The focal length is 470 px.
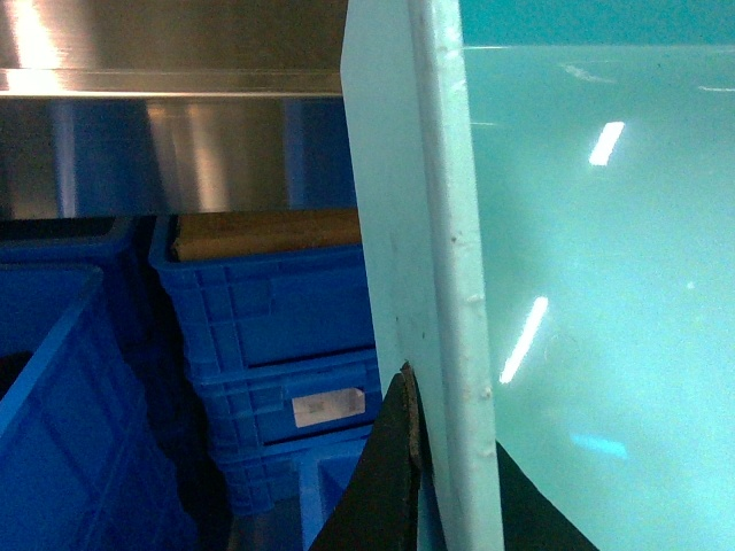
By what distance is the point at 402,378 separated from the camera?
0.297 ft

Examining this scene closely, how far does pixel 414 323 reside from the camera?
8.9 cm

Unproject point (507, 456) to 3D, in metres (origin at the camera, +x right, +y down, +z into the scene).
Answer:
(0.021, 0.027, 0.073)

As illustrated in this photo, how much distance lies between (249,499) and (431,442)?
694 millimetres

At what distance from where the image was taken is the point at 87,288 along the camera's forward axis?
417 mm

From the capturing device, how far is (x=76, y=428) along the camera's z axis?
1.265ft

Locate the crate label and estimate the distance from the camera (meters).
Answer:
(327, 406), 0.606 meters

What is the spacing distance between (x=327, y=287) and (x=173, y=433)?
331mm

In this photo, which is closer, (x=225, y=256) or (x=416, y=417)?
(x=416, y=417)

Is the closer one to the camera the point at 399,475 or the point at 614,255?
the point at 399,475

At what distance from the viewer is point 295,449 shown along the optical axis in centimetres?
63.4

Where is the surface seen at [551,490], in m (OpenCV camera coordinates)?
(0.061, 0.072, 0.162)

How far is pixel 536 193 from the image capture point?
0.167 meters

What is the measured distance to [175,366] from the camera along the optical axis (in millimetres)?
591

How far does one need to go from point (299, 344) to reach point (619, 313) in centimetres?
41.5

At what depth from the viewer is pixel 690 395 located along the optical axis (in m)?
0.168

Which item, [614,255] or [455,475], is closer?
[455,475]

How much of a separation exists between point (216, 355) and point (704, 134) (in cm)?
46.9
